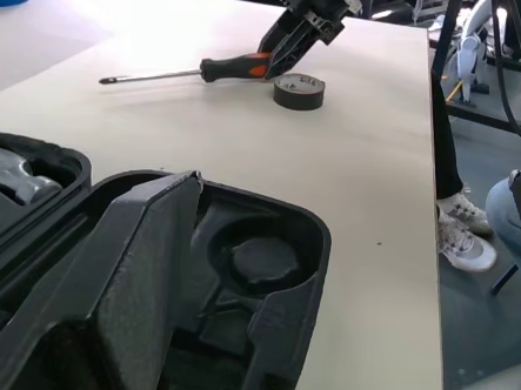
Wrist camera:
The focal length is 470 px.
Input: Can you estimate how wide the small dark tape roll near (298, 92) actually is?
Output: That'd be about 47 mm.
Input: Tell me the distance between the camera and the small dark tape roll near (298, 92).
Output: Depth: 439 mm.
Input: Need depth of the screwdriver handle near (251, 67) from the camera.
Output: 479 mm.
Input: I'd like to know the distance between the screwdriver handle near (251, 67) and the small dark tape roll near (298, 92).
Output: Best guess: 71 mm.
